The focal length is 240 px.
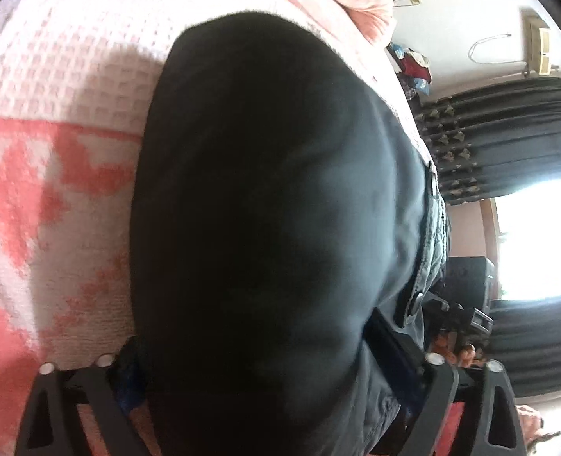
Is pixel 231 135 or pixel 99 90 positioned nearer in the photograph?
pixel 231 135

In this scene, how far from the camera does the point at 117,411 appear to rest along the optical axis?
1.47 inches

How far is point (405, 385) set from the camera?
63mm

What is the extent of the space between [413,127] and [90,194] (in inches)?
36.78

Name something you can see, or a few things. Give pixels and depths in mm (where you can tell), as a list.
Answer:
- folded black pants (270, 218): 62 mm
- bright window (535, 242)

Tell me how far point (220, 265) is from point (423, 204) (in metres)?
0.126

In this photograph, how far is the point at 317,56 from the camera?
2.84 inches

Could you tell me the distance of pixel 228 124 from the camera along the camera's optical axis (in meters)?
0.066

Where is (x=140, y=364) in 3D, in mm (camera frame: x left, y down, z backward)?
(53, 51, -68)

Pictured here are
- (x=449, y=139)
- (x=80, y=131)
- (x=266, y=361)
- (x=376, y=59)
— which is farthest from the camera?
(x=449, y=139)

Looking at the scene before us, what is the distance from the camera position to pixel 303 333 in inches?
2.43

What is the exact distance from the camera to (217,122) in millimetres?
67

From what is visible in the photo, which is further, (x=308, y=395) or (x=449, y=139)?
(x=449, y=139)

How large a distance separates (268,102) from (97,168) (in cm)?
8.6

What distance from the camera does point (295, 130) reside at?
0.066 m

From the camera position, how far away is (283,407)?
57 mm

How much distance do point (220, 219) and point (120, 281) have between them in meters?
0.068

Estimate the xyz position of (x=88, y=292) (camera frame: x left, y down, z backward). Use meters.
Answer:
(0.085, 0.027, -0.078)
